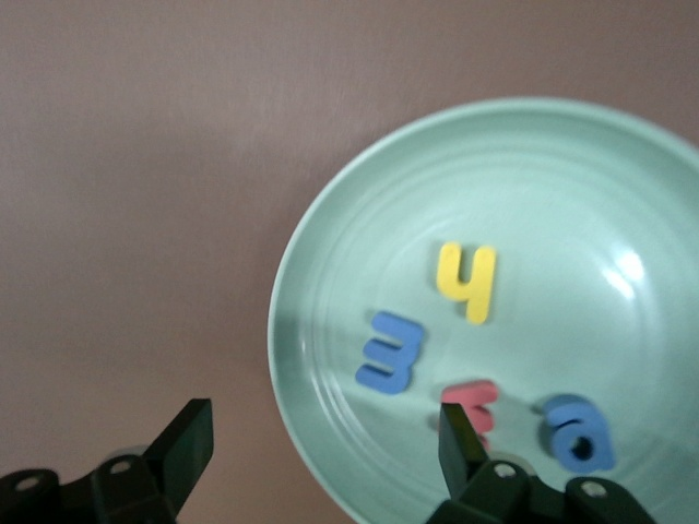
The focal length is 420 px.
### Need depth of the point at (605, 255) from the camera. Roughly is fine. Spell it out.
Eighteen centimetres

### How far is the point at (118, 409) from where the picture was taken? Roughly is fine. Spell it out.
Twenty-five centimetres

### What's the depth to the point at (52, 126)? Roughly is fine. Spell it out.
Twenty-four centimetres

### From where this photo was taken, how far away is the point at (328, 432)? Roughly is fine. Spell it out.
Twenty centimetres

### Could you work out the distance between the point at (269, 289) and the point at (605, 255)? Roughly is fine. Spell it out.
Sixteen centimetres

### Quick check: how far is the point at (118, 409) from the point at (328, 432)? Roughly is fine. Spell it out.
Fourteen centimetres

